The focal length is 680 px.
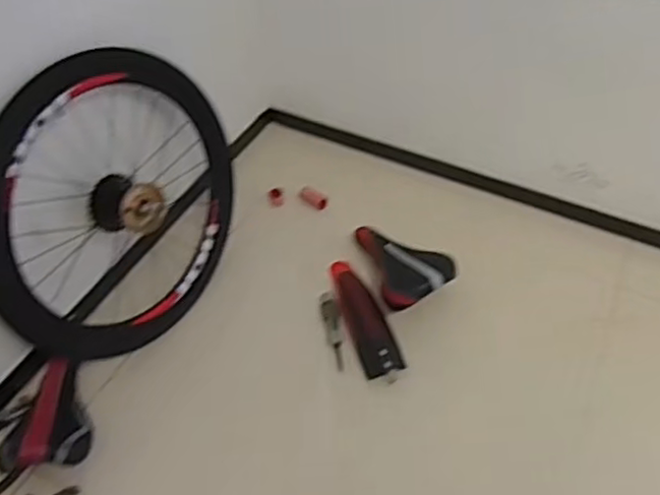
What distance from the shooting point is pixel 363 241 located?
4.529 ft

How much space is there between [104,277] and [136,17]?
46.3 centimetres

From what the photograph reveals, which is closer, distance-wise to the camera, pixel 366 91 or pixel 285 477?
pixel 285 477

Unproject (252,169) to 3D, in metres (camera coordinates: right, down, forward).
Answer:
(-0.171, -0.180, 1.544)

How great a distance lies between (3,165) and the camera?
1001 millimetres

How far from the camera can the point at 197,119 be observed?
1.31 m

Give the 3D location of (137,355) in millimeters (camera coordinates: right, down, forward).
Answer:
(-349, 194, 1302)

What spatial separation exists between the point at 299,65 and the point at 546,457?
1.01m

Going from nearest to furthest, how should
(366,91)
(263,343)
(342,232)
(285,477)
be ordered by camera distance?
1. (285,477)
2. (263,343)
3. (342,232)
4. (366,91)

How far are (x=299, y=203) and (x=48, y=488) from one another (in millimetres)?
715

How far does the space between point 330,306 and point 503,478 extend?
1.437ft

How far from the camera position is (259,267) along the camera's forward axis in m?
1.43

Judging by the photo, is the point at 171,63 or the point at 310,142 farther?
the point at 310,142

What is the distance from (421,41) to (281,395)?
80.3cm

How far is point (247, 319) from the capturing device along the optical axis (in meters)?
1.36

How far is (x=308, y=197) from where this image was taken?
5.027 ft

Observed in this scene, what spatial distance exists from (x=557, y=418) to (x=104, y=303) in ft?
2.70

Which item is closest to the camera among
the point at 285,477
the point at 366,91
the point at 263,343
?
the point at 285,477

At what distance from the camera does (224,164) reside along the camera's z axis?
1.37m

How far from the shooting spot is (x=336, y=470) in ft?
3.78

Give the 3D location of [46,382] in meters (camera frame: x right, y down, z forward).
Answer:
(-0.473, 0.223, 1.207)

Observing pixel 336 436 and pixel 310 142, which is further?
pixel 310 142

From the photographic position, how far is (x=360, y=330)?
4.204ft
